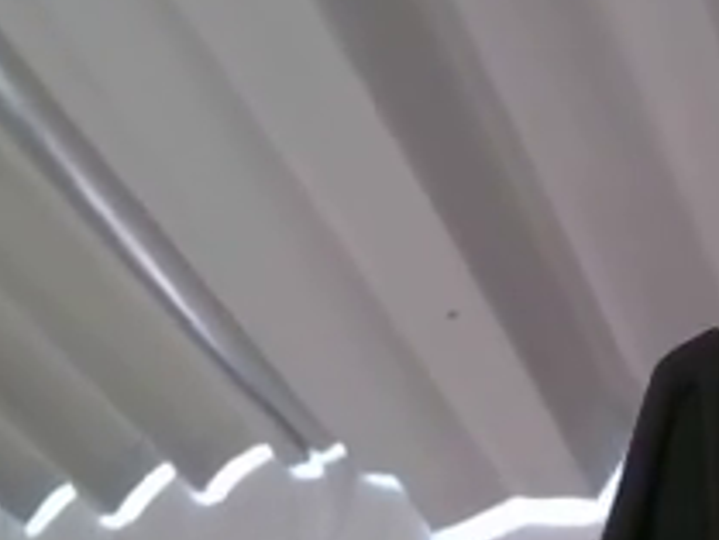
**Question:** the depth at the spot at pixel (x=435, y=204)?
A: 1.41 m B: 0.64 m C: 0.30 m D: 0.14 m
**Answer:** A

**Question:** What's the camera-distance offset of the spot at pixel (x=159, y=325) beyond the spot at pixel (x=404, y=49)?
A: 0.43 m B: 0.16 m C: 0.26 m
**Answer:** A

**Question:** Please report the distance between the lens and the spot at pixel (x=1, y=476).
A: 1.06 m B: 7.62 m C: 3.95 m D: 2.05 m
**Answer:** D

**Question:** Which one is closer up, the spot at pixel (x=442, y=91) or the spot at pixel (x=342, y=331)?
A: the spot at pixel (x=442, y=91) B: the spot at pixel (x=342, y=331)
**Answer:** A

**Question:** Estimate how far from the lens the spot at pixel (x=115, y=15) is.
A: 1.35 m B: 0.86 m
**Answer:** A

**Question:** need distance the spot at pixel (x=115, y=15) to the spot at pixel (x=342, y=331)
A: 0.49 m B: 1.02 m
**Answer:** A

